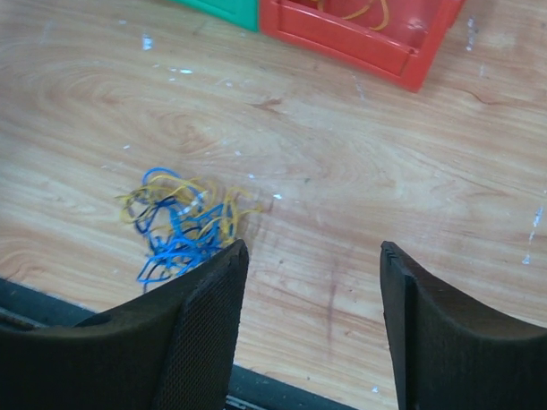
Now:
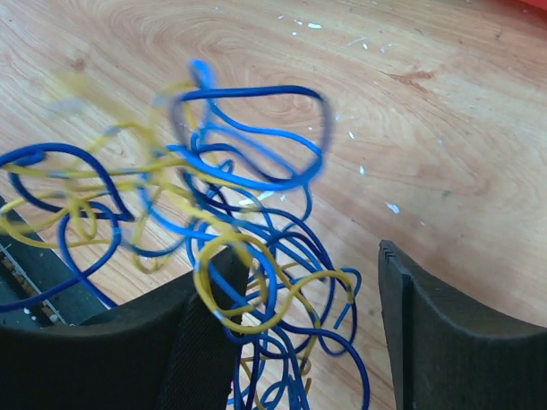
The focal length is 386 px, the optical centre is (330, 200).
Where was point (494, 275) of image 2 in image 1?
[342, 222]
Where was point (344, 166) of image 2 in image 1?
[238, 176]
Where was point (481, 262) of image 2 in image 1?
[334, 217]
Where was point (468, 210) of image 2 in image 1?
[321, 188]
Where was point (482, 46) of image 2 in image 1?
[307, 76]
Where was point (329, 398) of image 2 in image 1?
[270, 316]
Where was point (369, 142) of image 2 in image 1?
[251, 156]
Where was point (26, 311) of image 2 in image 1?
hidden
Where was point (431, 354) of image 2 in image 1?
on the gripper
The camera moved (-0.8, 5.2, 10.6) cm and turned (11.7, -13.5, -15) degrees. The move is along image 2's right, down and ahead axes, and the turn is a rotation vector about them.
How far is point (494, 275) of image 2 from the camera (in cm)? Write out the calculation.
Same point in image 1: (342, 222)
Lens distortion: small
With the camera's turn undone = (342, 222) rotated by (-11.7, 13.5, 15) degrees = (419, 320)
Parallax in x = 419 - 494 = -75 px
Pixels from centre = 419 - 330 = 89 px
Depth = (focal length * move right - pixels from centre * move ahead) / parallax = (386 * (-0.8) - 89 * 10.6) / (-75) = (-308.8 - 943.4) / (-75) = -1252.2 / (-75) = 16.7 cm
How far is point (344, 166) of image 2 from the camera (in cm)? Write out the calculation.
Same point in image 1: (238, 176)
Lens distortion: small
With the camera's turn undone = (238, 176) rotated by (-11.7, 13.5, 15) degrees = (329, 243)
Parallax in y = 243 - 166 = 77 px
Pixels from centre = 243 - 200 = 43 px
Depth = (focal length * move down - pixels from centre * move ahead) / parallax = (386 * 5.2 - 43 * 10.6) / 77 = (2007.2 - 455.8) / 77 = 1551.4 / 77 = 20.1 cm
